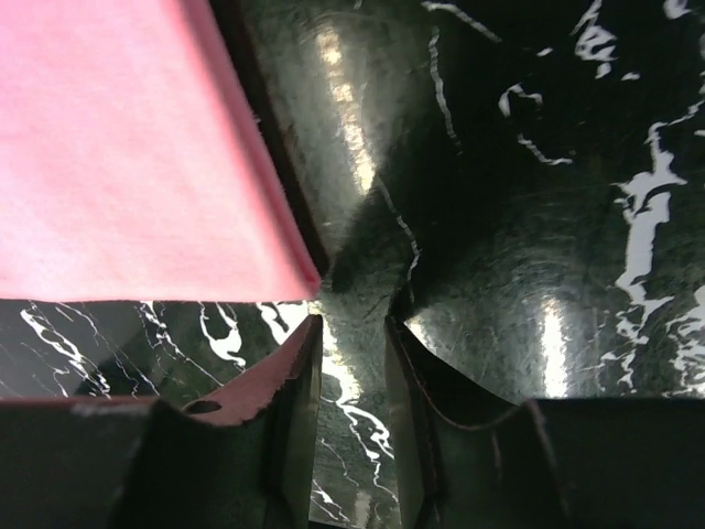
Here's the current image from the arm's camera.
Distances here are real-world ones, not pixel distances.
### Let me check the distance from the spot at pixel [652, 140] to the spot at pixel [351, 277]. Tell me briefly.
~9.0 centimetres

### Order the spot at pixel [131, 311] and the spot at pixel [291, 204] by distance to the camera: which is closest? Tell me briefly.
The spot at pixel [291, 204] is nearer.

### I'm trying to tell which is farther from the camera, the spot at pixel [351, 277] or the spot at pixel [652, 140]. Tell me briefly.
The spot at pixel [351, 277] is the farther one.

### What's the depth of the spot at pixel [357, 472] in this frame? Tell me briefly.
Roughly 23.7 centimetres.

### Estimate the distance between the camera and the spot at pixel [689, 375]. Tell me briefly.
Looks like 12.8 centimetres.

